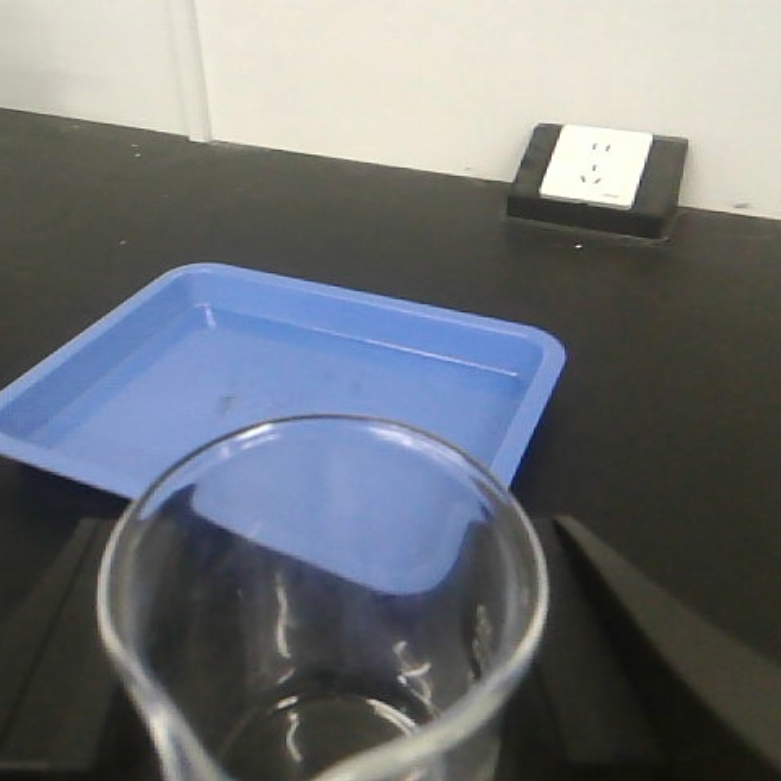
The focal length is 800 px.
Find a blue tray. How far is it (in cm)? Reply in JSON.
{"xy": [217, 350], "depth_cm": 61.5}
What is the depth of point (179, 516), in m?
0.116
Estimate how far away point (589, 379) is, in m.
0.574
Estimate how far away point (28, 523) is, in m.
0.475
